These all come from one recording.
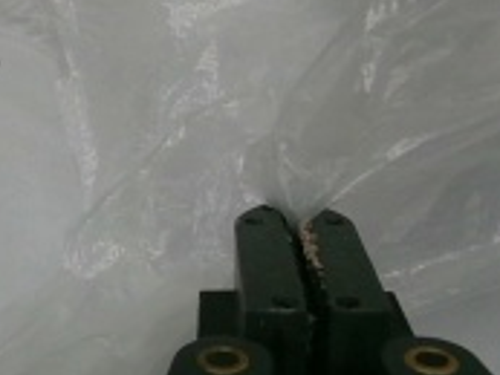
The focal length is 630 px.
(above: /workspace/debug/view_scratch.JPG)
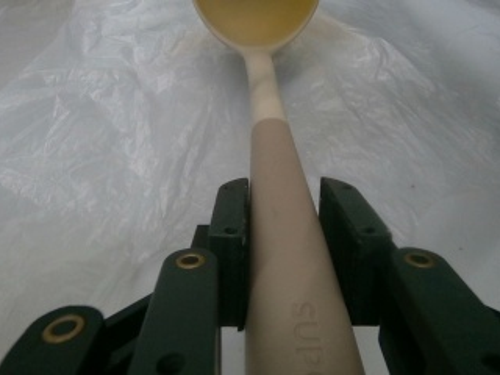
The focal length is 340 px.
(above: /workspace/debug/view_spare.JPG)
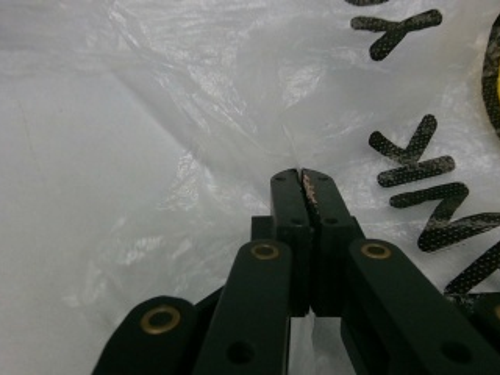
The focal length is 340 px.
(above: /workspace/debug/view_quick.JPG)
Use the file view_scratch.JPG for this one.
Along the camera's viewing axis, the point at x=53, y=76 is 6.1 inches out.
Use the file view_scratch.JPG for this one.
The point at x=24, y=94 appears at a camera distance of 6.0 inches.
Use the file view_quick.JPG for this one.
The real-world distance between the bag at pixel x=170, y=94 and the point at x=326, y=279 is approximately 4.1 inches.
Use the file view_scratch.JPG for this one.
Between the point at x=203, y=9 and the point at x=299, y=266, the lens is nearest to the point at x=299, y=266.
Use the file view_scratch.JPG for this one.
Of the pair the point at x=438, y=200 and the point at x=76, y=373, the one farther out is the point at x=438, y=200.
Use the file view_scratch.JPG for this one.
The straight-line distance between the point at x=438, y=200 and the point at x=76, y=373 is 3.0 inches.
